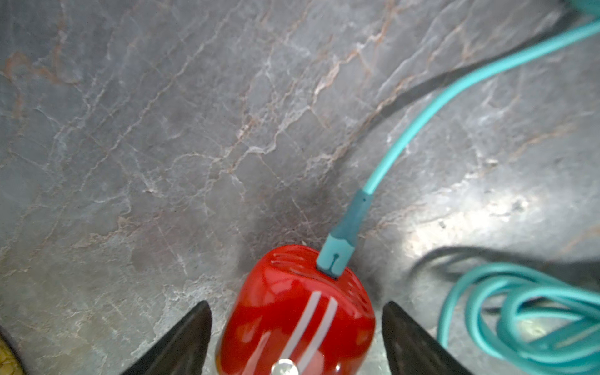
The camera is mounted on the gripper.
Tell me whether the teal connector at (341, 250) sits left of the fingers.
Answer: nope
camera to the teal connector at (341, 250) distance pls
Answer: around 77 mm
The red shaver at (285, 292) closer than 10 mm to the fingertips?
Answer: nope
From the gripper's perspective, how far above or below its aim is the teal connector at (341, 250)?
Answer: 35 mm up
